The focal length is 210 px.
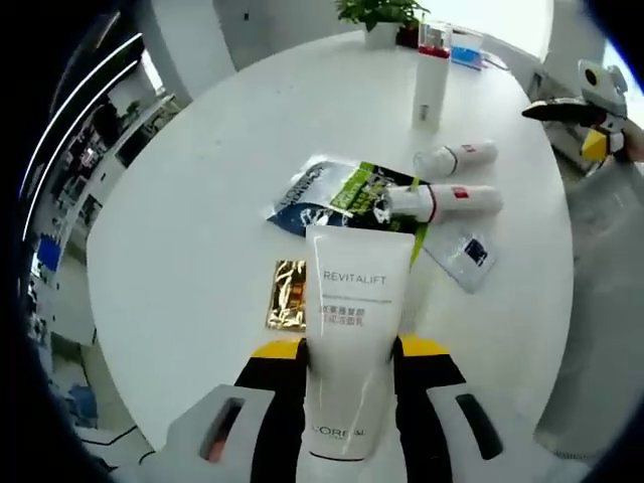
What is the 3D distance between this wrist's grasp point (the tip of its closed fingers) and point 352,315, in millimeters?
31

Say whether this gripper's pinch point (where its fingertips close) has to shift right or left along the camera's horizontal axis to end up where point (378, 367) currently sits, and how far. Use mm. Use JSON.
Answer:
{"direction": "right", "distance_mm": 22}

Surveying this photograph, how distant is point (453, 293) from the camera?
6.41 inches

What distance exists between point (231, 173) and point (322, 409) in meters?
0.296

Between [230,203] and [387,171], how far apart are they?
0.191m

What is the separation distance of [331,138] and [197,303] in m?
0.263

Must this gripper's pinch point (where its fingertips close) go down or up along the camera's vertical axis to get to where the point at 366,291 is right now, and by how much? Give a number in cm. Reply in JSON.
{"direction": "up", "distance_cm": 3.0}

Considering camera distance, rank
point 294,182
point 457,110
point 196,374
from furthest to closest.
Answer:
point 457,110 > point 294,182 > point 196,374

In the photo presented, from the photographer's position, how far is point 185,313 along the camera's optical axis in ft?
0.580

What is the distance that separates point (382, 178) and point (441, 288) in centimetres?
12.7

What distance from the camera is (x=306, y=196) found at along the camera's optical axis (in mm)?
216

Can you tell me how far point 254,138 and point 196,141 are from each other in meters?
0.186

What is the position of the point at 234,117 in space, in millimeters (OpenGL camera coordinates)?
(-235, 283, -351)

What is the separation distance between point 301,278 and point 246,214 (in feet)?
0.345

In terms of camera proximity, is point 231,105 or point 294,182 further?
point 231,105

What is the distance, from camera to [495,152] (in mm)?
201

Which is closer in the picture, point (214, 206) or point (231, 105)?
point (214, 206)

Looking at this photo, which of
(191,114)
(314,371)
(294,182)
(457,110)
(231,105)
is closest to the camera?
(314,371)

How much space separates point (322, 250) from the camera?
100 mm

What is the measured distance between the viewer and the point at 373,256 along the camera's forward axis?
98 millimetres

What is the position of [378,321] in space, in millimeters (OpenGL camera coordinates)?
(17, -36, -100)

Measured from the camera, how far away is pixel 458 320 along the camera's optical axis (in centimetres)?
15.2

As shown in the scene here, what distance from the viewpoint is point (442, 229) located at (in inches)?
7.32

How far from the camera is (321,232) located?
0.330ft

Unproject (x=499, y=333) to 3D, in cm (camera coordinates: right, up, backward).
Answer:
(13.8, -7.5, -14.0)

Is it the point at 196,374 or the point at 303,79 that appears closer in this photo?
the point at 196,374

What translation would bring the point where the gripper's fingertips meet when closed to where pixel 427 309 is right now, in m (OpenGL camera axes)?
(0.071, 0.001, -0.036)
